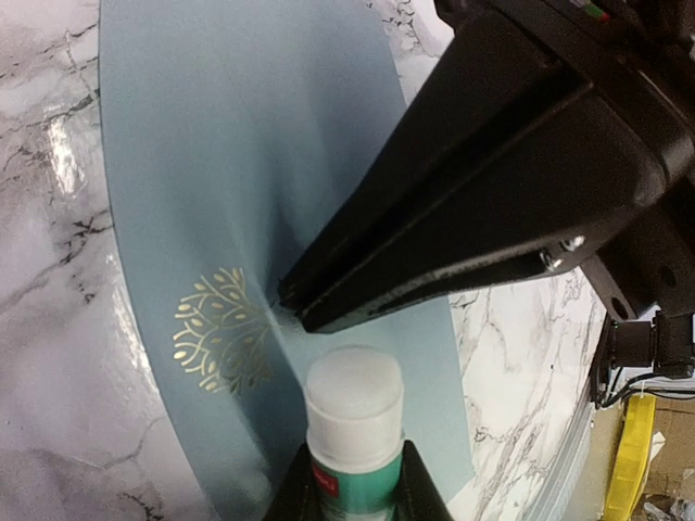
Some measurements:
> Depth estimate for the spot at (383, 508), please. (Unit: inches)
2.7 in
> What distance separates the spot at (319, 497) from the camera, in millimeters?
75 mm
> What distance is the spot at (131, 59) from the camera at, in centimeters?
7.0 cm
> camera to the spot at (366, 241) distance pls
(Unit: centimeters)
7.8 cm
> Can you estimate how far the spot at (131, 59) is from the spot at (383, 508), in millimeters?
122 mm
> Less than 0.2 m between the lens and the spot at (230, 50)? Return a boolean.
true
